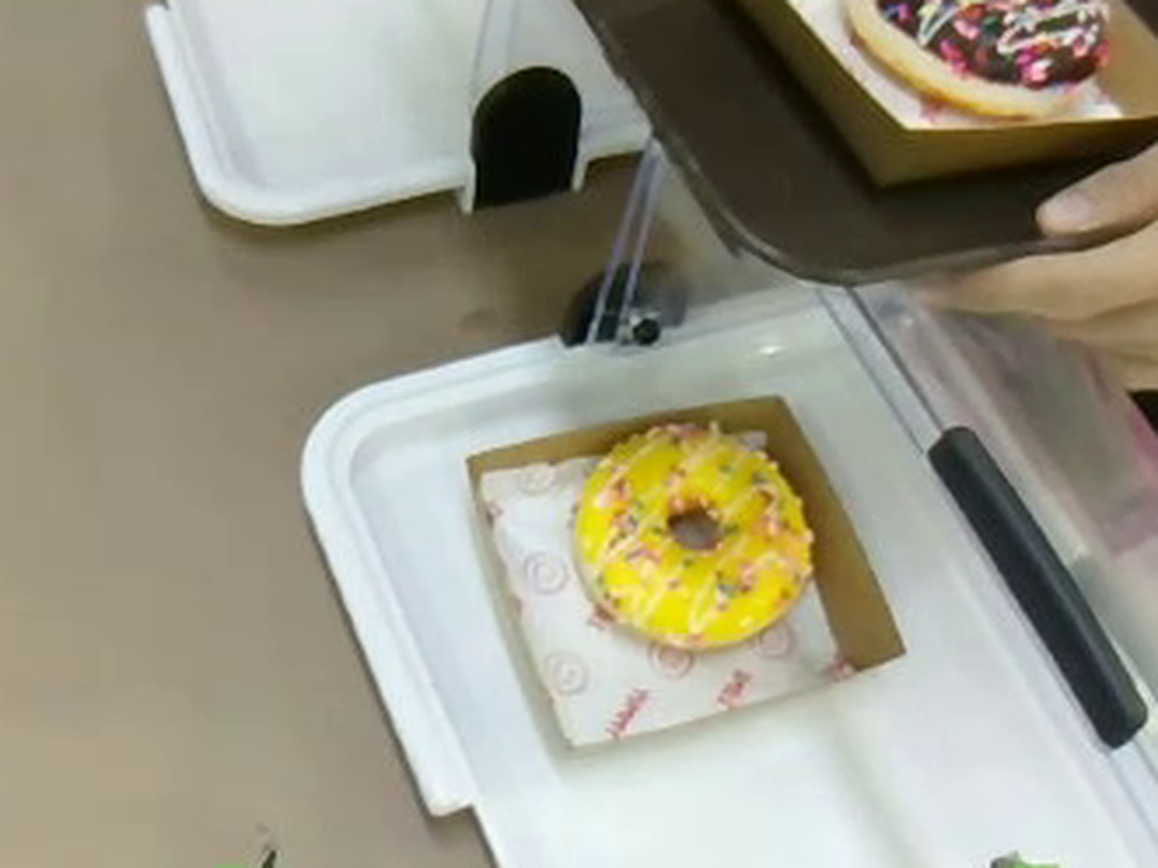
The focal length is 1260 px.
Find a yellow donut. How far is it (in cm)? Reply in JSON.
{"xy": [718, 593], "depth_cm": 48.4}
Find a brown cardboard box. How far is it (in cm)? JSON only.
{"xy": [865, 635], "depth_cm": 49.2}
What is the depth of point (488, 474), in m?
0.506
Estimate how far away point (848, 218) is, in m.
0.337
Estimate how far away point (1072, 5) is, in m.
0.382
